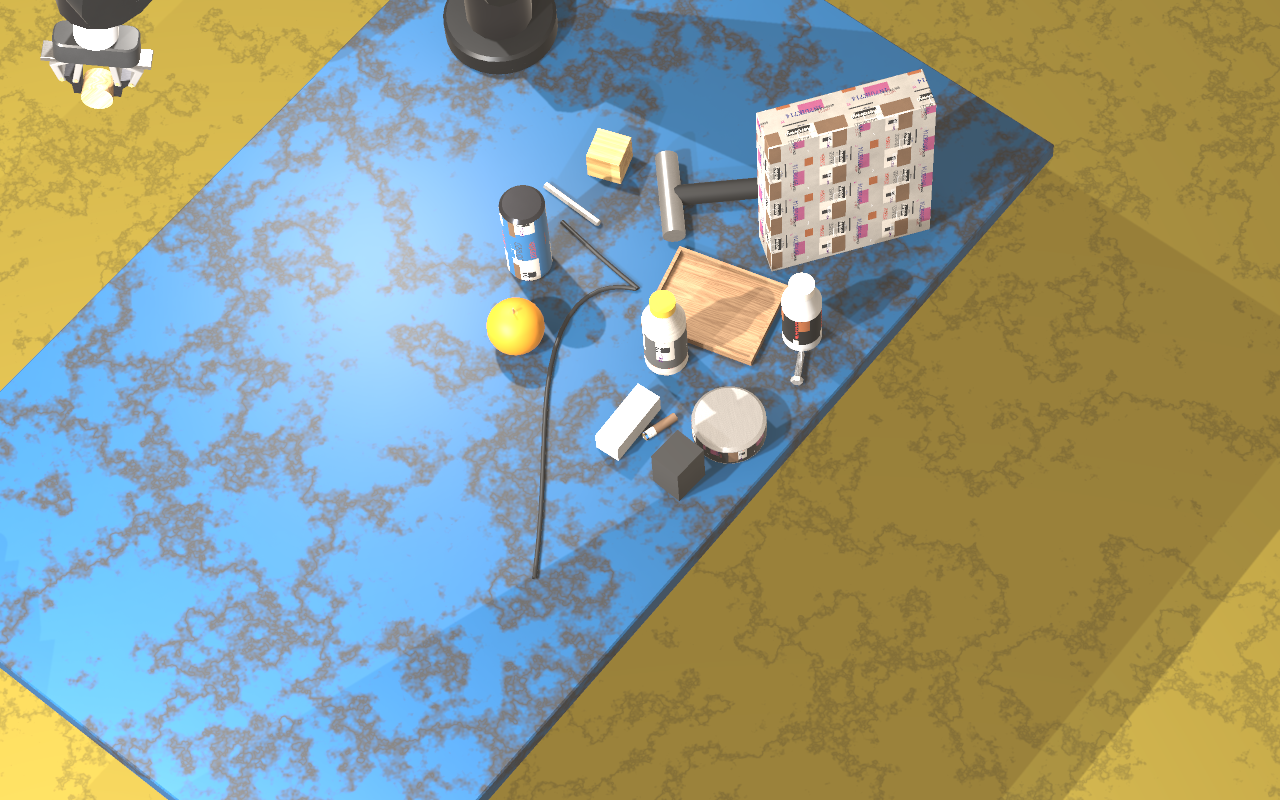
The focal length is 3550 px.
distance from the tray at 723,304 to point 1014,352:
3 feet.
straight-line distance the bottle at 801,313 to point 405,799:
2 feet.
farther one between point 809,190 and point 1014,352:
Point 1014,352.
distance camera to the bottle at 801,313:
13 feet.
